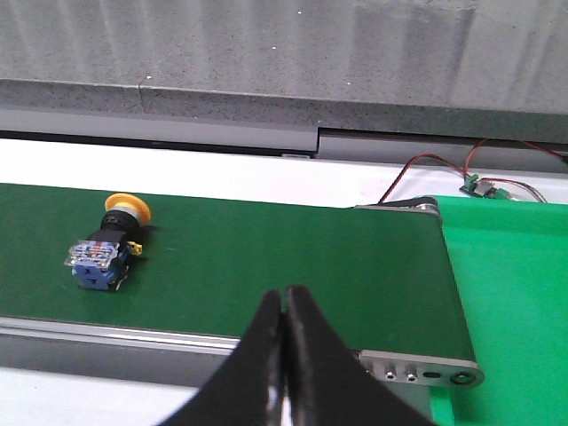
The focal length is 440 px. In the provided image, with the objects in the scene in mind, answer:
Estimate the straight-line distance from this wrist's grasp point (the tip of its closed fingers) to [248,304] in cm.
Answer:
21.3

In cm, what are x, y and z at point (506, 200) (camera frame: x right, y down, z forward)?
(24.4, -0.3, 47.7)

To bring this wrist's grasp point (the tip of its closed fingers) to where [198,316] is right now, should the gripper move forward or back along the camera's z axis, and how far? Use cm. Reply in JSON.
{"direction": "forward", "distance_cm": 19.8}

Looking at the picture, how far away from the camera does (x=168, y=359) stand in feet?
1.059

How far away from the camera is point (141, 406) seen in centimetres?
33.5

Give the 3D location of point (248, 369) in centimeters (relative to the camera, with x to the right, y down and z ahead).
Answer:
(-0.6, 2.9, 7.5)

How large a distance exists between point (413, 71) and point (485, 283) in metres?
0.305

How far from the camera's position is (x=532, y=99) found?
529mm

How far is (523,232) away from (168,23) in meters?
0.607

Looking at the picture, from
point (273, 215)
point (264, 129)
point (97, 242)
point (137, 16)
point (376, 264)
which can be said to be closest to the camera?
point (97, 242)

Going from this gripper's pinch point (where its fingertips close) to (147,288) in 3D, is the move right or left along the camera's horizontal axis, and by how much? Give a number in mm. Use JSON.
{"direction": "left", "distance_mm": 104}

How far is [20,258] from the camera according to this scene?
0.353m

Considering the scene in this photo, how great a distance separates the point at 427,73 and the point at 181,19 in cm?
41.5

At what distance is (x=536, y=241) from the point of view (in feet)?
1.534

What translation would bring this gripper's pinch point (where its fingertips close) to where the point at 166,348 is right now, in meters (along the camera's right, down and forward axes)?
(-0.084, 0.071, 0.194)

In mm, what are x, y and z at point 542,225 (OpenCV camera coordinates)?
(278, 25, 470)

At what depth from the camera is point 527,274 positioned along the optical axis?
0.433 metres

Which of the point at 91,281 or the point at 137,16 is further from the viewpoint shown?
the point at 137,16

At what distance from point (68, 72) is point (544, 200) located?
60.9 centimetres

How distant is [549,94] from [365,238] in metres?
0.345

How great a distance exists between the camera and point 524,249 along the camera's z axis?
0.459 meters

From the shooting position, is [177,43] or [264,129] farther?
[177,43]

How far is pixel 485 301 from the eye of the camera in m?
0.407

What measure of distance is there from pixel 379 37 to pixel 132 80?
1.260 feet

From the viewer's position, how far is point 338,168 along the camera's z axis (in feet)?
1.880

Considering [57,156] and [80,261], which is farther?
[57,156]

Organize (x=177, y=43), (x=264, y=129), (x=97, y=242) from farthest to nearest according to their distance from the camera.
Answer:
(x=177, y=43), (x=264, y=129), (x=97, y=242)
